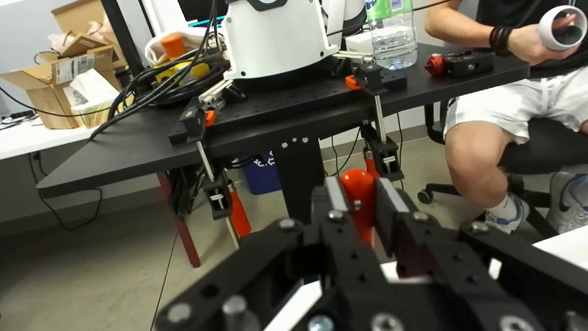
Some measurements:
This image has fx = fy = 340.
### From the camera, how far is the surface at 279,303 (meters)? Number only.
0.116

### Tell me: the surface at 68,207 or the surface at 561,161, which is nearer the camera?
surface at 561,161

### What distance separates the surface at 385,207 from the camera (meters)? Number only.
0.149

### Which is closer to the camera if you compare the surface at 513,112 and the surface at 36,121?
surface at 513,112

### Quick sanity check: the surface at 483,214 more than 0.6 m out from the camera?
Yes.

